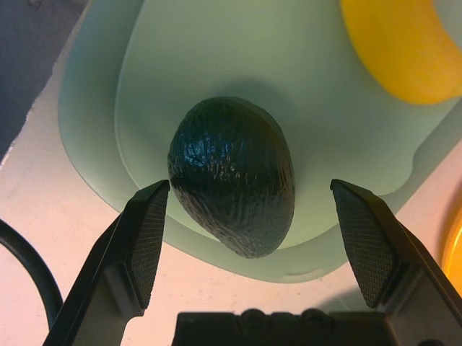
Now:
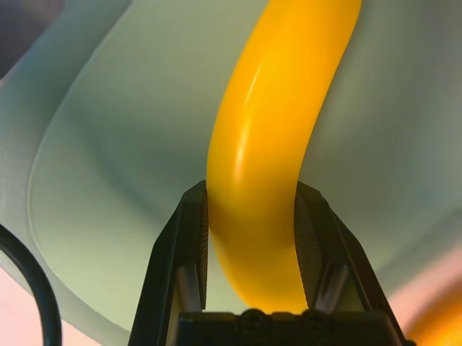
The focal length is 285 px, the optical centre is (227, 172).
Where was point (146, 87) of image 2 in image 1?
[210, 17]
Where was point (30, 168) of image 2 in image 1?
[116, 115]
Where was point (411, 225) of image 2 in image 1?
[460, 105]
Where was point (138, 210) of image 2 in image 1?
hidden
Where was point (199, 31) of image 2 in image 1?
out of view
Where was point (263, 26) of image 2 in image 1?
out of view
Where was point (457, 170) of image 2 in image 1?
out of view
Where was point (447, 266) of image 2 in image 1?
out of view
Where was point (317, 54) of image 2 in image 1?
out of view
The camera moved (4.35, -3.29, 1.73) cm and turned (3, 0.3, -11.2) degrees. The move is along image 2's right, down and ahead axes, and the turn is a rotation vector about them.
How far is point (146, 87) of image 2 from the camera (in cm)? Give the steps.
In image 1: (210, 17)
Lens distortion: small
Corrected for the turn = (210, 17) rotated by (-3, -0.3, 11.2) degrees = (237, 35)
Shift in x = 237 - 146 = 91 px
Pixels from centre = 237 - 227 = 10 px
Depth = (focal length · move right - pixels from centre · move ahead) / shift = (285 · 4.35 - 10 · 1.73) / 91 = (1239.75 - 17.3) / 91 = 1222.45 / 91 = 13.4 cm
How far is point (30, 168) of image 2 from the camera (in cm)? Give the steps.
In image 1: (116, 115)
Lens distortion: small
Corrected for the turn = (116, 115) rotated by (-3, -0.3, 11.2) degrees = (127, 110)
Shift in x = 127 - 30 = 97 px
Pixels from centre = 127 - 227 = -100 px
Depth = (focal length · move right - pixels from centre · move ahead) / shift = (285 · 4.35 - (-100) · 1.73) / 97 = (1239.75 - (-173)) / 97 = 1412.75 / 97 = 14.6 cm
